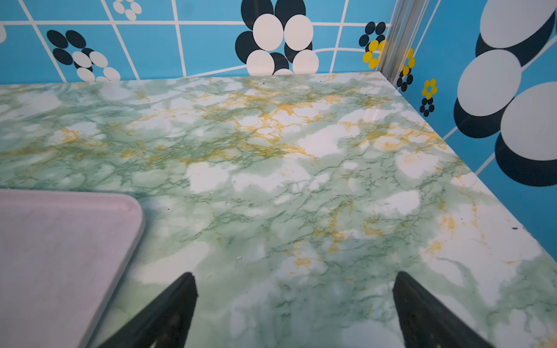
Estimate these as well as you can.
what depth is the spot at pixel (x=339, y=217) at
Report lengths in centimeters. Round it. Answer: About 20 centimeters.
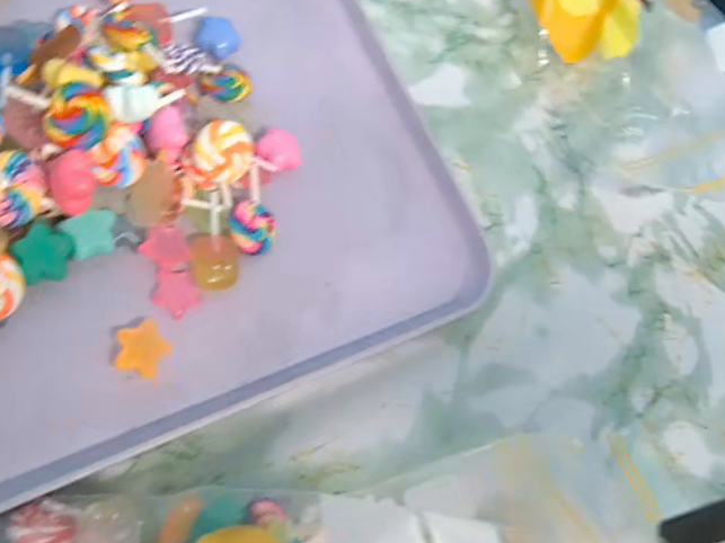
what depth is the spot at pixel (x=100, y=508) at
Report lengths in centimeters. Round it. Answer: About 27 centimeters.
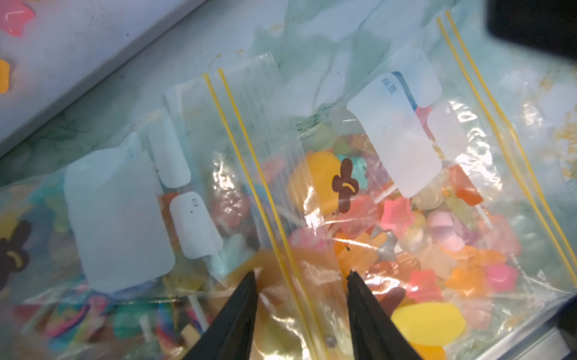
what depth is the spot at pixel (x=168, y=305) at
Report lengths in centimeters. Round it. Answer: About 9 centimeters.
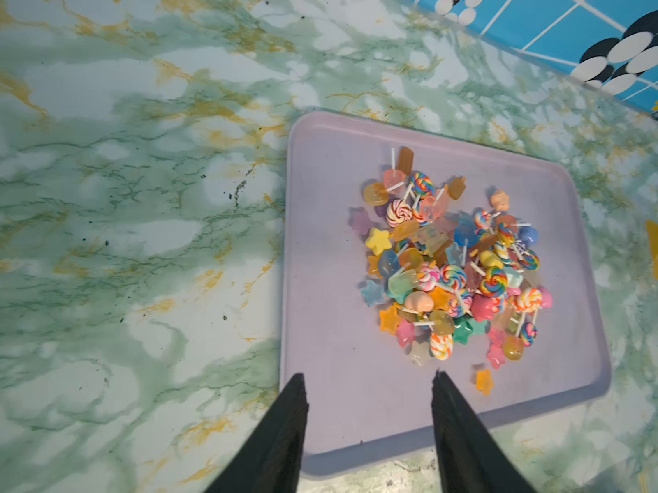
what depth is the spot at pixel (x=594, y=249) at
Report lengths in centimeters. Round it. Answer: About 35 centimeters.
